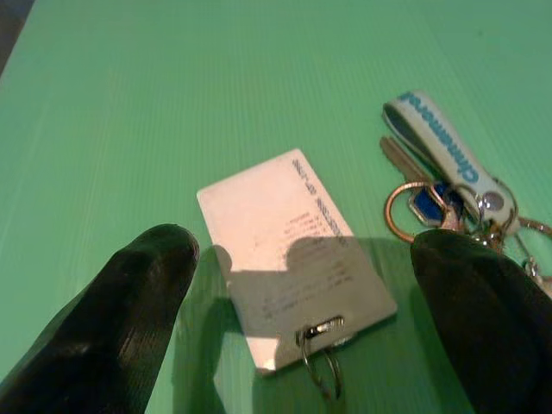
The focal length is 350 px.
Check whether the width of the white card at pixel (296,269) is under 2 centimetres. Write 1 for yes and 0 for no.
0
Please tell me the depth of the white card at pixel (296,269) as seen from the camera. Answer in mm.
114 millimetres
